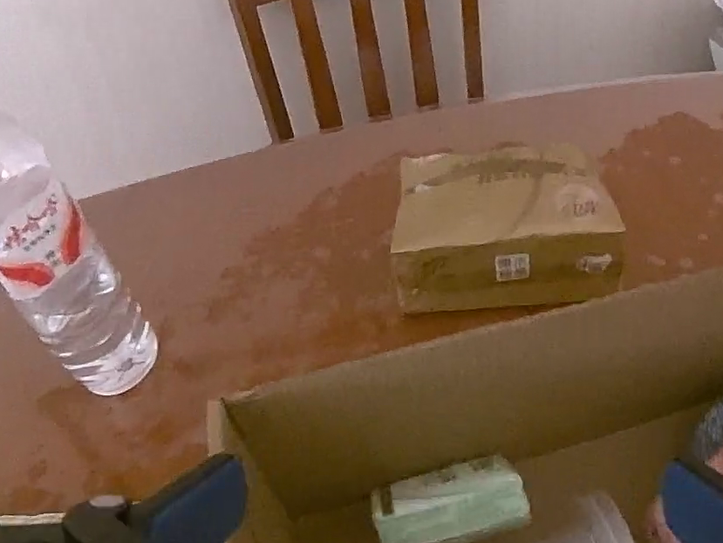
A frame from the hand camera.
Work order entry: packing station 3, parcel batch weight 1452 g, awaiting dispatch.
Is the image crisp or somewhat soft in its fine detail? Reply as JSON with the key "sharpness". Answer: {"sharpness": "somewhat soft"}
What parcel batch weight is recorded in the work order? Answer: 1452 g
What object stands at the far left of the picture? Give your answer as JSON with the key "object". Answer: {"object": "clear plastic bottle"}
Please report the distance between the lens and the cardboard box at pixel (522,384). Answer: Looks like 262 mm.
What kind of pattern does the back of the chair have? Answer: It has a row of upright wooden slats with gaps between them.
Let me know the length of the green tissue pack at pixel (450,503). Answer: 63 mm end to end.
